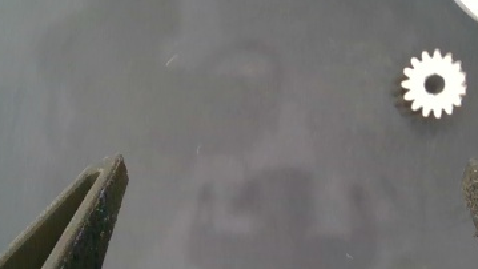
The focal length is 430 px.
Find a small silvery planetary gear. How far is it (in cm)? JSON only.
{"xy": [432, 89], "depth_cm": 29.1}
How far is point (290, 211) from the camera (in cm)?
31.2
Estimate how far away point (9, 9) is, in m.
0.302
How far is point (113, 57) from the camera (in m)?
0.305
